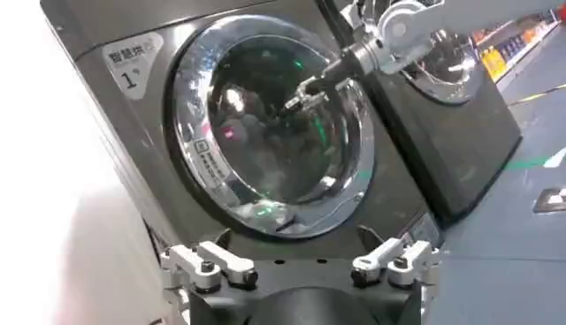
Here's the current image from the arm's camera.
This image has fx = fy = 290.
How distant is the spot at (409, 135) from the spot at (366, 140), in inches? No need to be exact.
A straight line from the spot at (366, 140) to the spot at (409, 135) would be 8in long.

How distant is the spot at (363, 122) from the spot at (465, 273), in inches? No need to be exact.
A straight line from the spot at (465, 273) to the spot at (363, 122) would be 17in long.

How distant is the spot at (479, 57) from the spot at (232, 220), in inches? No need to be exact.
A straight line from the spot at (232, 220) to the spot at (479, 57) would be 46in long.

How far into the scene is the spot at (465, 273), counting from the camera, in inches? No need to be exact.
The depth of the spot at (465, 273) is 27in.

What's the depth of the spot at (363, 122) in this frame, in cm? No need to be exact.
The spot at (363, 122) sits 77cm from the camera.

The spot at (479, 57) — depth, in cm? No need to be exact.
The spot at (479, 57) sits 114cm from the camera.

